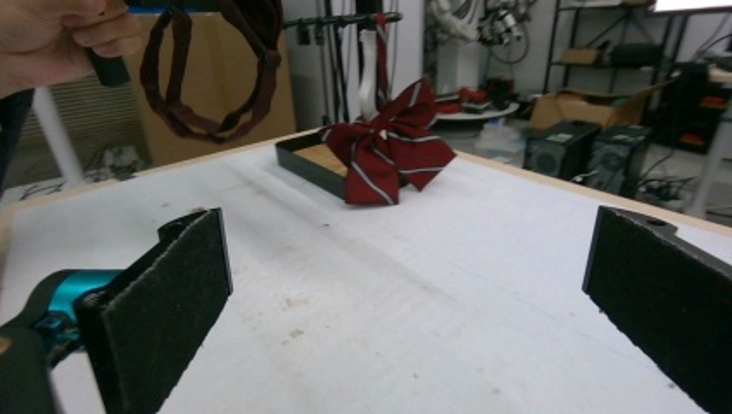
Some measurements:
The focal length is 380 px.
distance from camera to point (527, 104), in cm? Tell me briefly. The distance from the camera to point (527, 104) is 294.2 centimetres.
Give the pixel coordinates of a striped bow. (389, 147)
